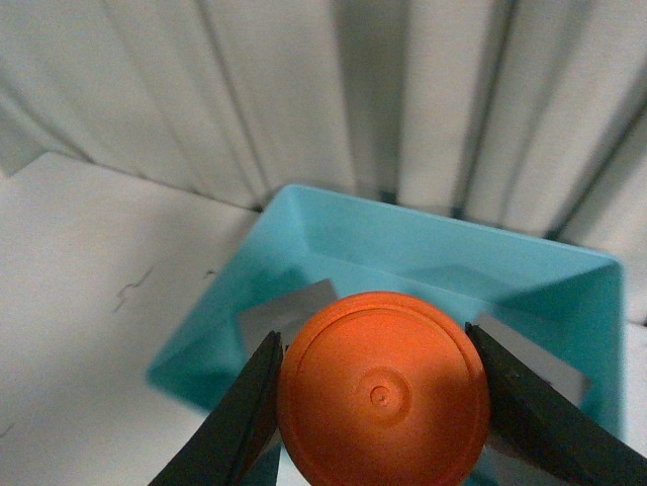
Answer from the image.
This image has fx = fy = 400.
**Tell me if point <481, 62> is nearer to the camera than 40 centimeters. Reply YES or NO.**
YES

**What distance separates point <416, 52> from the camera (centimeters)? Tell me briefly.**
Point <416, 52> sits 28.9 centimeters from the camera.

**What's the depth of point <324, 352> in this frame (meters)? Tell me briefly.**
From the viewpoint of this photo, point <324, 352> is 0.088 meters away.

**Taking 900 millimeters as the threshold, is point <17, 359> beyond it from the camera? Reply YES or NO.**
NO

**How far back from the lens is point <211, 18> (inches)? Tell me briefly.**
The distance from the camera to point <211, 18> is 13.5 inches.

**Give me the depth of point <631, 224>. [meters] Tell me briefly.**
The estimated depth of point <631, 224> from the camera is 0.299 meters.

